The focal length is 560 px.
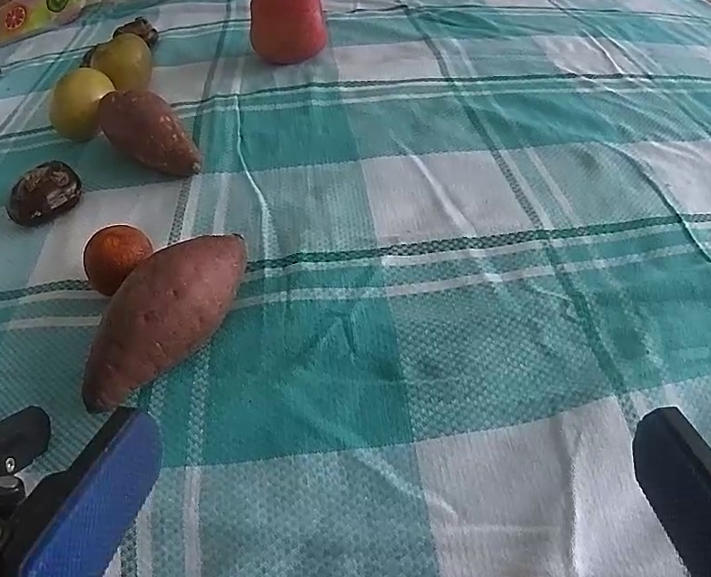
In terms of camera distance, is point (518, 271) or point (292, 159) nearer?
point (518, 271)

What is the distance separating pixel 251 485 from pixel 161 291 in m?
0.076

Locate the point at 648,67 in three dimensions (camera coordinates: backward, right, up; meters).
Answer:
(-0.399, 0.247, 0.185)

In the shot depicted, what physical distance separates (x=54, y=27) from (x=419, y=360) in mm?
603

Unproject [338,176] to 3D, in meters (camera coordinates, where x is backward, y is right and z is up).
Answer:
(-0.298, -0.010, 0.060)

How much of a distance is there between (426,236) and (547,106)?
164 millimetres

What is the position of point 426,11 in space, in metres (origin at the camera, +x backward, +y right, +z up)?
(-0.488, 0.066, 0.266)

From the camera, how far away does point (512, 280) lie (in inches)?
9.43

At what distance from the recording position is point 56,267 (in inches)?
10.07

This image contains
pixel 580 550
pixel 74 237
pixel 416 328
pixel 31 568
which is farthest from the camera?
pixel 74 237

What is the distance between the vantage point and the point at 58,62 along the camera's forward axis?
46.7cm

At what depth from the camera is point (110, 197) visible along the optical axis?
0.972ft

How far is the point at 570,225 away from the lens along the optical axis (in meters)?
0.264

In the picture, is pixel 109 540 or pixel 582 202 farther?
pixel 582 202

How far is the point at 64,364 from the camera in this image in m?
0.213

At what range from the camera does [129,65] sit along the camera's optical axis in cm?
36.3

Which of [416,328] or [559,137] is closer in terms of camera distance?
[416,328]

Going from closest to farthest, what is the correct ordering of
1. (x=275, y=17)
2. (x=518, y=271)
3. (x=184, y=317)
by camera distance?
(x=184, y=317)
(x=518, y=271)
(x=275, y=17)

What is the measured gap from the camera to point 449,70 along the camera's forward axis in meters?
0.393

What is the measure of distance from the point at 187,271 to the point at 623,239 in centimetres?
20.3

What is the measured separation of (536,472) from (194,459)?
4.60 inches

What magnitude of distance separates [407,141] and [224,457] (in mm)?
214

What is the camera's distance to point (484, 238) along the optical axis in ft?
0.848
